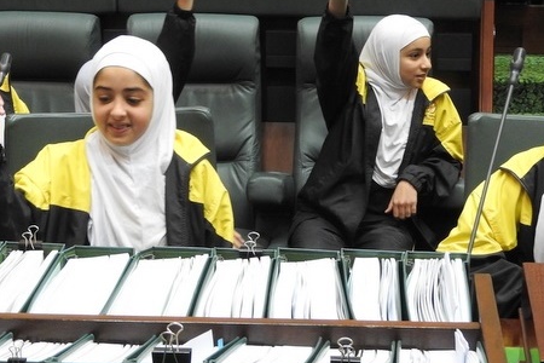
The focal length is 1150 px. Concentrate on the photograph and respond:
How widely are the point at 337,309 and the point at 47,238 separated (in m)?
0.99

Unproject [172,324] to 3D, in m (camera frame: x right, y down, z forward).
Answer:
(-0.11, 0.15, 1.23)

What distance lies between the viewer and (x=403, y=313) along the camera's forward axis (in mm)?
1323

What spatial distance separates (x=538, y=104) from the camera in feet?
13.2

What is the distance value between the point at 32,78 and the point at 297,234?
937 mm

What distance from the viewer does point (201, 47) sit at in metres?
3.10

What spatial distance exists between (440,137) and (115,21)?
104cm

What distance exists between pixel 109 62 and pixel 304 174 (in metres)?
0.89

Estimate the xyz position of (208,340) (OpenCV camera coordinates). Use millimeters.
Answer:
(-68, 169, 1226)

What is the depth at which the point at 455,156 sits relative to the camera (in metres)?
2.92

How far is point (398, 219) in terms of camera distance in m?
2.87

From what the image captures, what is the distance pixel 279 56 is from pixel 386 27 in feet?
1.40

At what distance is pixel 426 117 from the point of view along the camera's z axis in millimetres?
2943

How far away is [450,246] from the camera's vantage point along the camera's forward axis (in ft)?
6.75

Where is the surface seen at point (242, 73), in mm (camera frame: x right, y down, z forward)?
(-80, -294, 3113)

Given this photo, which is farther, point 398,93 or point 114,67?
point 398,93

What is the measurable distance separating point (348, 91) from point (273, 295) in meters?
1.58

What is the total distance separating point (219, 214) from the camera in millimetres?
2304

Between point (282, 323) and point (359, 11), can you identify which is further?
point (359, 11)

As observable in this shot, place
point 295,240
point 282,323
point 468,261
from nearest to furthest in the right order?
point 282,323 → point 468,261 → point 295,240

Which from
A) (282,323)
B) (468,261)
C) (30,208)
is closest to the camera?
(282,323)

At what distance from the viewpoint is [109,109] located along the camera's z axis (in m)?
2.23

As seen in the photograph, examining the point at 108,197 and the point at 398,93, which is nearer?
the point at 108,197
